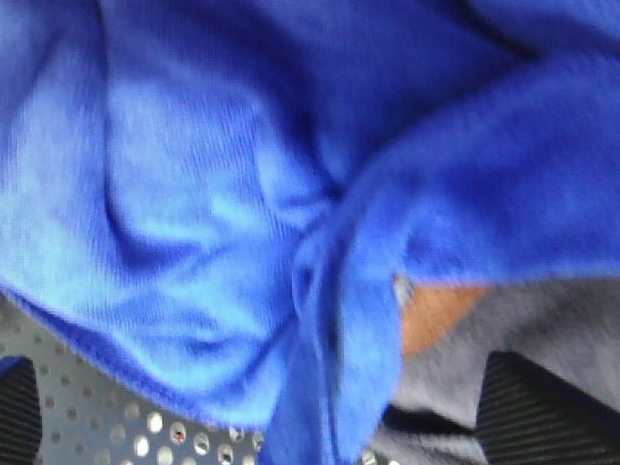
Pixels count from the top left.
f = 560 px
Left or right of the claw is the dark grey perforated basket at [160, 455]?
left
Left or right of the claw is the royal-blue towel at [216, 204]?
left
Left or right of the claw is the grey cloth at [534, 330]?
right
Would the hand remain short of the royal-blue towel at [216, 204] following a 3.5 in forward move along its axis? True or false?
false
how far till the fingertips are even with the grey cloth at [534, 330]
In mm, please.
around 32 mm
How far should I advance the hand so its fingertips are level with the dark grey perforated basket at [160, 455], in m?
around 0.070 m
